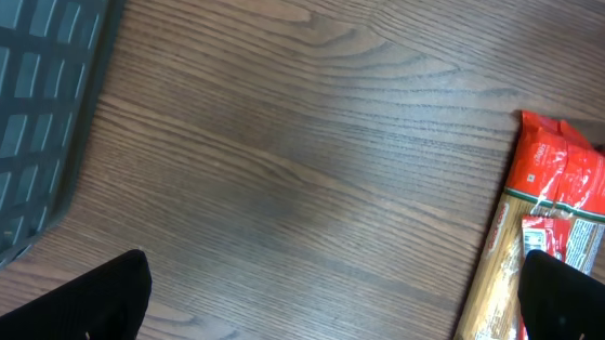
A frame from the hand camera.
**Question:** What's the approach-axis offset to the barcode at pixel (534,235) from the fingertips in cm? Roughly is fine.
**Answer:** 14 centimetres.

**Question:** Where does the barcode at pixel (534,235) sit laterally compared with the fingertips in cm? Roughly is fine.
**Answer:** 16 centimetres right.

